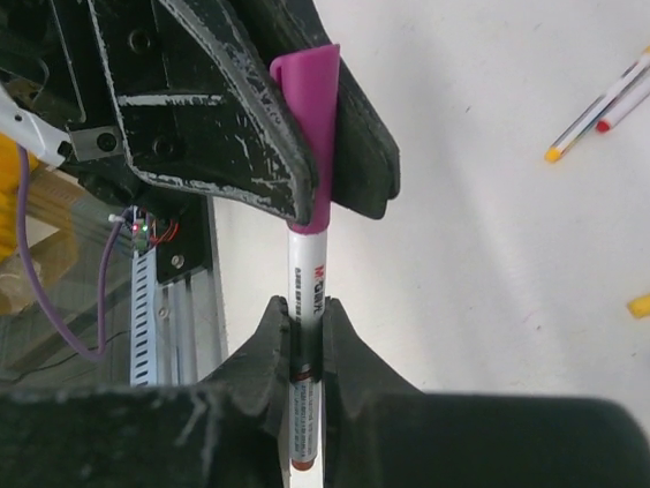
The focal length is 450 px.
Point (x=68, y=21) has a depth from the camera of 0.134 meters.
From the look of it, point (x=410, y=312) is 0.347 meters from the camera.
Point (x=546, y=299) and point (x=68, y=21) are 0.307 meters apart.
